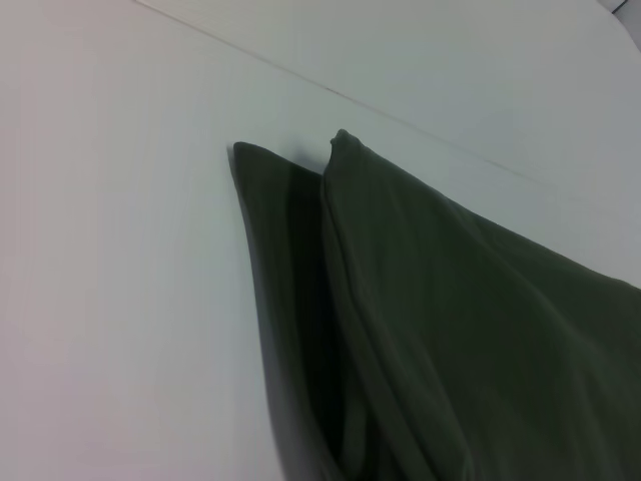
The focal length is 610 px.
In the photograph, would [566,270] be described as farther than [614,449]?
Yes

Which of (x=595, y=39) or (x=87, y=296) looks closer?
(x=87, y=296)

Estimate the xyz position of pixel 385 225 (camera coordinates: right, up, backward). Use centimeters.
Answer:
(3.7, 1.0, -31.7)

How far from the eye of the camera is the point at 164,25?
0.301 metres

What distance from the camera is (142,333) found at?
202mm

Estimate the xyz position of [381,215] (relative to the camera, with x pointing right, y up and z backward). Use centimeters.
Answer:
(3.5, 1.5, -31.9)

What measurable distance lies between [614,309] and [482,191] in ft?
0.404

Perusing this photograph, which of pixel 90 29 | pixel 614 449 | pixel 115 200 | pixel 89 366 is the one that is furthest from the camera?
pixel 614 449

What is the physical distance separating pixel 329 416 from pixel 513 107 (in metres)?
0.384

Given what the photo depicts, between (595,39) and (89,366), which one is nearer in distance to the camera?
(89,366)

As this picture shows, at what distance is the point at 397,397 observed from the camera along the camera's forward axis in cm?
24.8

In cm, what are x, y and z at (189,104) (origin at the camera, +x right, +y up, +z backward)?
(-5.6, 6.4, -27.9)

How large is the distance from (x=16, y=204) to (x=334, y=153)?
0.543 feet

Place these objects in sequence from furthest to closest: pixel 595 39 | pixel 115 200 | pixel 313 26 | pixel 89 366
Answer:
1. pixel 595 39
2. pixel 313 26
3. pixel 115 200
4. pixel 89 366

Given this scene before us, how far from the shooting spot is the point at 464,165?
16.07 inches

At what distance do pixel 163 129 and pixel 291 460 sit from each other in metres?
0.144

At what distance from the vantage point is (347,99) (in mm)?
367

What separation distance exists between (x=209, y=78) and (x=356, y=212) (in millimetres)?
97

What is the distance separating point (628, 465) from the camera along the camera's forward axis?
1.068 ft

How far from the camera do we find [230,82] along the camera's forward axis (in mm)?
307

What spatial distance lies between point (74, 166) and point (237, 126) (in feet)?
0.292

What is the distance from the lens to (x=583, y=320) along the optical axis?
38.6cm

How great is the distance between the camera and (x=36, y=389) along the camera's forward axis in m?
0.174
